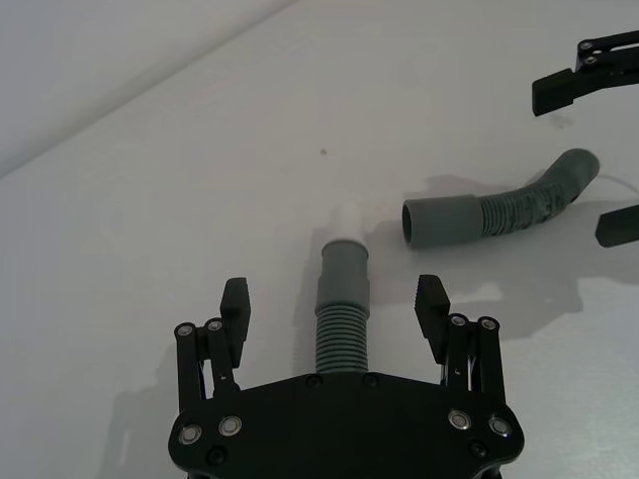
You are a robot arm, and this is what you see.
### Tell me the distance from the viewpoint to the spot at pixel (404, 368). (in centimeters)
19.7 centimeters

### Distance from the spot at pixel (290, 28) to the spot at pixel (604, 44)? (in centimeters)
29.9 centimeters

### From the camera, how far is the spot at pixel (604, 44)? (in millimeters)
172 millimeters

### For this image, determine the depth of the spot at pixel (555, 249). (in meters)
0.243 meters

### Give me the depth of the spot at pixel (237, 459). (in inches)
3.1 inches

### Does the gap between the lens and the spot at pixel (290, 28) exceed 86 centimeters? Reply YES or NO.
NO

